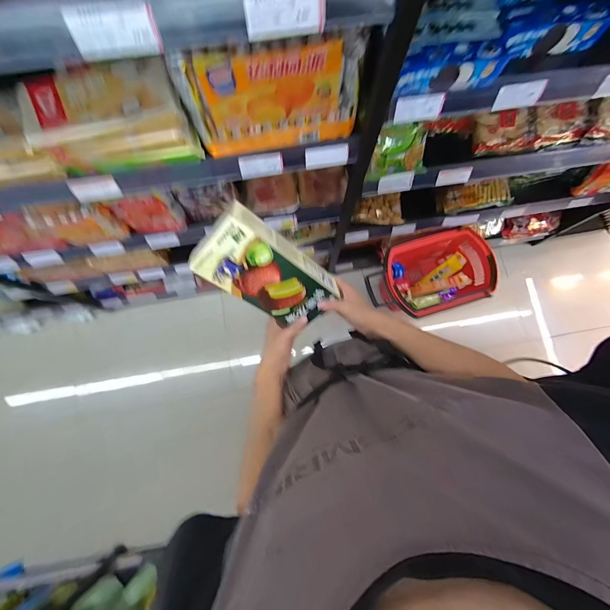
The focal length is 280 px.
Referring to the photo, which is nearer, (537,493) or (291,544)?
(537,493)

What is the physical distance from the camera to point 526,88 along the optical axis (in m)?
0.536

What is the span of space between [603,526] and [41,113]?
845 mm

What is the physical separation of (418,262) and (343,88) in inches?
40.97

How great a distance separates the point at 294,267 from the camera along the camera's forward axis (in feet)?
1.447

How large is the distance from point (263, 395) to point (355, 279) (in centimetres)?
118.0

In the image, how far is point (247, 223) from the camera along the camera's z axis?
15.69 inches

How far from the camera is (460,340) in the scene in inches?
59.22

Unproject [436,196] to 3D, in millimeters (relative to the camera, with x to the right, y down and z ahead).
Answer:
(504, -415, 1061)

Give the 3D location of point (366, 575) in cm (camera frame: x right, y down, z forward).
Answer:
(3.5, 15.6, 16.0)

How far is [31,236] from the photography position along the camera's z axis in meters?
0.771

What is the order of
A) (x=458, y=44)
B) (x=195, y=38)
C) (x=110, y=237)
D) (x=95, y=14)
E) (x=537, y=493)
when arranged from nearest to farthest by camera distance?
(x=537, y=493)
(x=95, y=14)
(x=195, y=38)
(x=458, y=44)
(x=110, y=237)

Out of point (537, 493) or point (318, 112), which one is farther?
point (318, 112)

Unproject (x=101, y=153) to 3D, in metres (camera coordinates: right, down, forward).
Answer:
(-0.390, -0.292, 0.534)

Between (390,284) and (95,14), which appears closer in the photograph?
(95,14)

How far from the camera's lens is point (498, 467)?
190 mm

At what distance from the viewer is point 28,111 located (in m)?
0.491

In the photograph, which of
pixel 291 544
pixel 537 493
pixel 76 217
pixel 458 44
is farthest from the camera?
pixel 76 217

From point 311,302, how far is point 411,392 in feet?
0.764

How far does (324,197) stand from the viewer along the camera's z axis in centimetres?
83.4

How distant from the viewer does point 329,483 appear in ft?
0.780

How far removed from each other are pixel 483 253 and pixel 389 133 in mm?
823

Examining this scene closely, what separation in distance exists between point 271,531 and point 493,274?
1.341 meters
